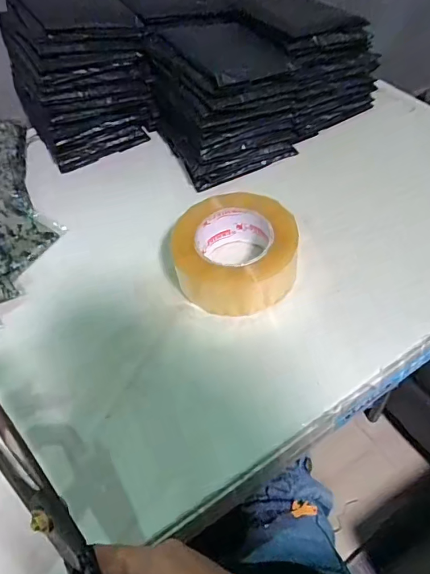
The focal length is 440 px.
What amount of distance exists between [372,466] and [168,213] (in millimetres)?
817

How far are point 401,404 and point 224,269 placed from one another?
738mm

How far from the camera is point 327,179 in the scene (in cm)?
51.5

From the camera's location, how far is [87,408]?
0.402 meters

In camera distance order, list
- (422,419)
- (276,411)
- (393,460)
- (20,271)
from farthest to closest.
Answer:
(393,460) → (422,419) → (20,271) → (276,411)

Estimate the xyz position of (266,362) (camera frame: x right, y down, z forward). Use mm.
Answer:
(49, 72, 421)

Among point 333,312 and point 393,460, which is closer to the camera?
point 333,312

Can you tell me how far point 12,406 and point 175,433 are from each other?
153 millimetres

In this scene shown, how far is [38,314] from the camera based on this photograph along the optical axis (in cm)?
48.4

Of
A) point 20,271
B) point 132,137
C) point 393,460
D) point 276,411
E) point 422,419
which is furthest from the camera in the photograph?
point 393,460

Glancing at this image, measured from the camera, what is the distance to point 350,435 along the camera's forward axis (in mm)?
1064

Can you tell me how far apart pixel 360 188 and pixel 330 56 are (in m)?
0.183

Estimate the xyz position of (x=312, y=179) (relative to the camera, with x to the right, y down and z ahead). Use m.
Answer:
(0.115, -0.127, 0.521)

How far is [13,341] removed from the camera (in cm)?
45.8

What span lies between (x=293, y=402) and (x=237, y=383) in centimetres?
5.3

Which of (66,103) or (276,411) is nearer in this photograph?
(276,411)

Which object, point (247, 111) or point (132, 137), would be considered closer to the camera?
point (247, 111)

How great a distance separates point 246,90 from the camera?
1.640 feet

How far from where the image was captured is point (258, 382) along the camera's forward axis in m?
0.414

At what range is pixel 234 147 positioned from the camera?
546mm

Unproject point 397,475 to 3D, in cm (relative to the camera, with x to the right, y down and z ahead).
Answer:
(42.0, 43.3, 102.3)

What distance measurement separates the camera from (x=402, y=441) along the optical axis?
105.0 cm

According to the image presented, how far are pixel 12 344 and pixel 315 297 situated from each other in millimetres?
314
